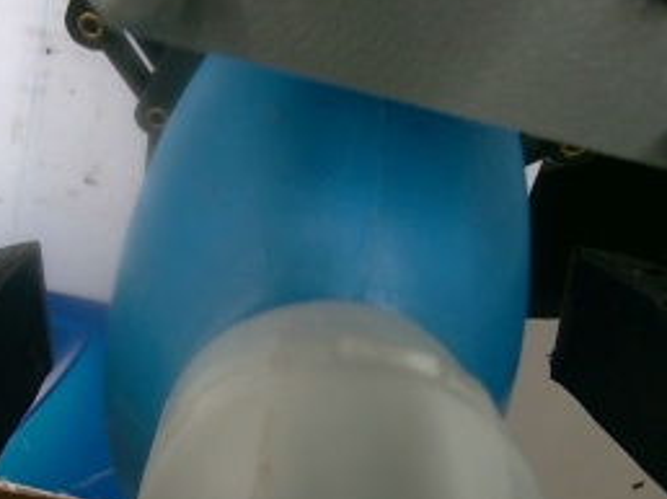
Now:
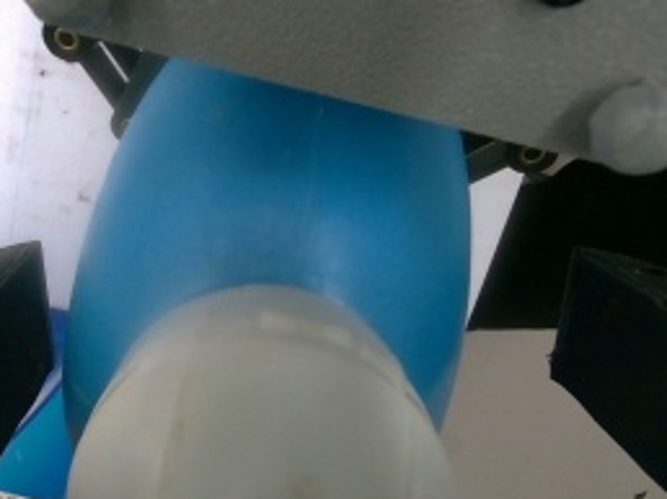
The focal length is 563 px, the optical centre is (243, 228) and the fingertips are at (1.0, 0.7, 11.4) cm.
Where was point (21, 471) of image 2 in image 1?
[28, 461]
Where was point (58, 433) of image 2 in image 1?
[65, 421]
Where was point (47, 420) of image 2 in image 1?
[54, 408]
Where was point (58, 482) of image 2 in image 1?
[68, 472]
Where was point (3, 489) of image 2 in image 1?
[10, 479]
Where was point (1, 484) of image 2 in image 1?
[7, 474]
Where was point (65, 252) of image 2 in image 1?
[73, 235]
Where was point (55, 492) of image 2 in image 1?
[64, 482]
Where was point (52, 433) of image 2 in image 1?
[62, 423]
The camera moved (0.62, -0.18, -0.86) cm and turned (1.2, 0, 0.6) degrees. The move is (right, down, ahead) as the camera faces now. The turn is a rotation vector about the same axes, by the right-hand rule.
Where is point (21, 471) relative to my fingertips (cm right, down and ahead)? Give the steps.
Same point in image 1: (28, 461)
Lens distortion: small
Corrected for the turn = (28, 461) rotated by (-1.2, 0, -0.6) degrees = (29, 477)
Disparity in x = 29 - 21 = 8 px, too small to triangulate
Depth ≈ 22.5 cm
Right of the camera = (x - centre x) × depth / focal length = (21 - 243) × 22.5 / 563 = -8.9 cm
Down from the camera = (y - centre y) × depth / focal length = (471 - 228) × 22.5 / 563 = 9.7 cm
Offset = (right, down, depth) - fingertips = (-8.9, 9.7, 22.5) - (1.0, 0.7, 11.4) = (-9.9, 9.0, 11.1) cm
Is that point where the fingertips would close? no
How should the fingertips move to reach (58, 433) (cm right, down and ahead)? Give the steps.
Same point in image 1: (65, 421)
Lens distortion: small
Corrected for the turn = (65, 421) rotated by (-1.2, 0, -0.6) degrees = (66, 436)
Disparity in x = 66 - 58 = 8 px, too small to triangulate
Depth ≈ 24.7 cm
Right of the camera = (x - centre x) × depth / focal length = (58 - 243) × 24.7 / 563 = -8.1 cm
Down from the camera = (y - centre y) × depth / focal length = (433 - 228) × 24.7 / 563 = 9.0 cm
Offset = (right, down, depth) - fingertips = (-8.1, 9.0, 24.7) - (1.0, 0.7, 11.4) = (-9.1, 8.3, 13.3) cm
Is that point where the fingertips would close? no
